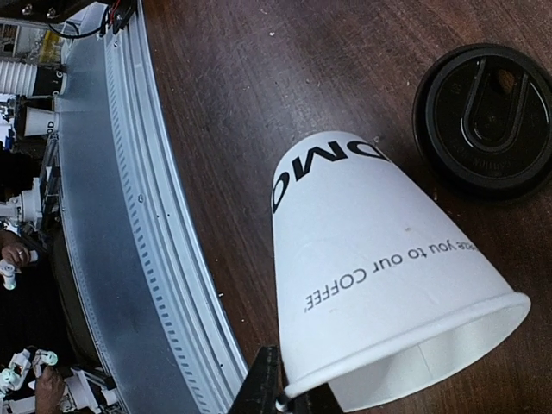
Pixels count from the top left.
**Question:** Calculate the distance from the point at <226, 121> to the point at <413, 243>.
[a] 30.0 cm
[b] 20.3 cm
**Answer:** b

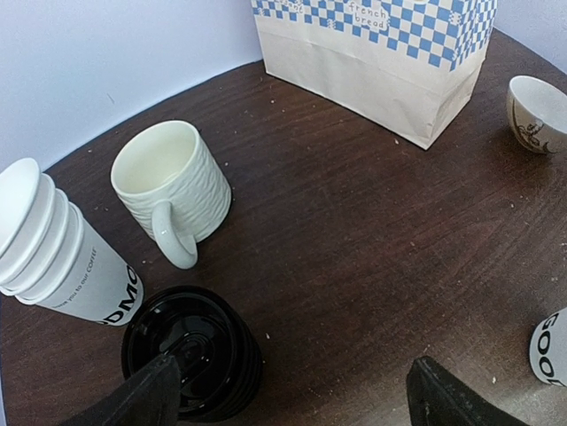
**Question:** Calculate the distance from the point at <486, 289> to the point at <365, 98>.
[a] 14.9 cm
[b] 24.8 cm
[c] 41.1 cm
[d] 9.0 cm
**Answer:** b

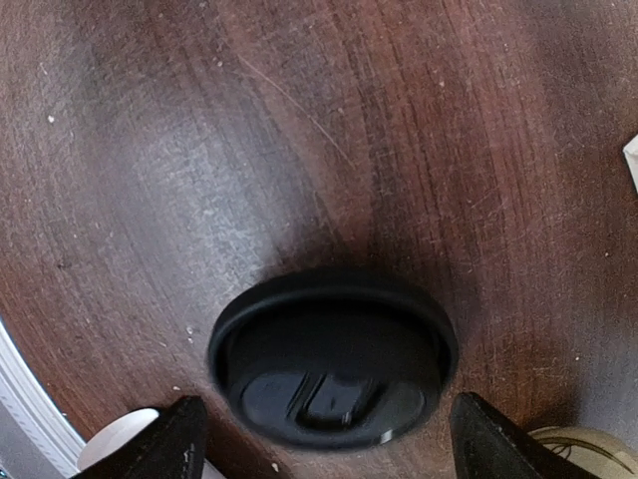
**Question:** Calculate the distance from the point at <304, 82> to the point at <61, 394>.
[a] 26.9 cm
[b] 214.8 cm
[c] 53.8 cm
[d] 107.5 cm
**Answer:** a

